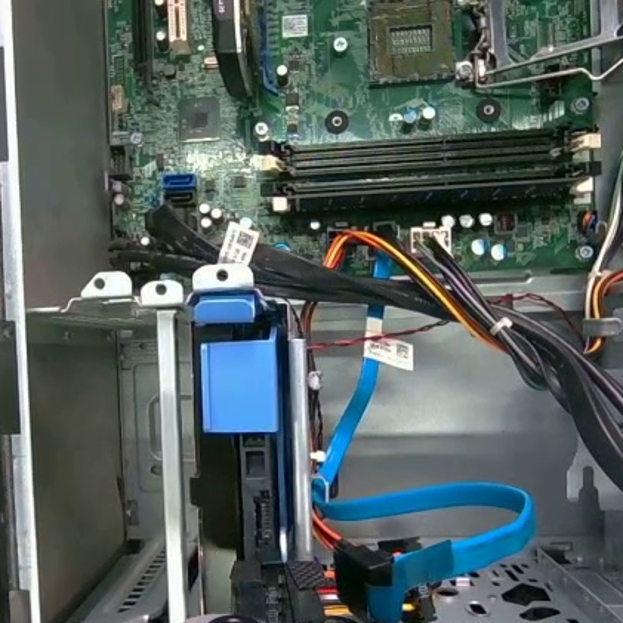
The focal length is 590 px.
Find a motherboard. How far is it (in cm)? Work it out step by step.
Pixel: (301, 122)
Edges: (111, 136), (598, 136)
Apparent size = 598 - 111 = 487 px
True size ≈ 23.9 cm
Depth = focal length · true size / apparent size = 590 · 23.9 / 487 = 29.0 cm
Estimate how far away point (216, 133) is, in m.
0.308
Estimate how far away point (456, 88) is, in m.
0.294
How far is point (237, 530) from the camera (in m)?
0.174
